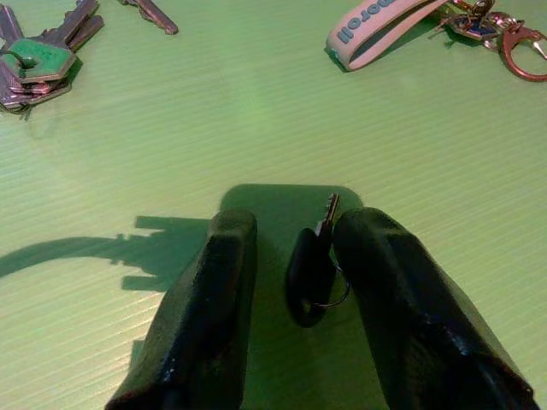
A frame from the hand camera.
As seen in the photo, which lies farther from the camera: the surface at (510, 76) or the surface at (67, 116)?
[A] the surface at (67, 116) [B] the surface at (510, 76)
B
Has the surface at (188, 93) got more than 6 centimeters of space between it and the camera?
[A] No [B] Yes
B
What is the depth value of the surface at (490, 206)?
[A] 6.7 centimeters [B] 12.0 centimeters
B
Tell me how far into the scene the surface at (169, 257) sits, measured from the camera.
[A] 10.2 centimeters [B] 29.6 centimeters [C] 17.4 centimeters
A
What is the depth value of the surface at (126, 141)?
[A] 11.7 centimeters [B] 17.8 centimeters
A
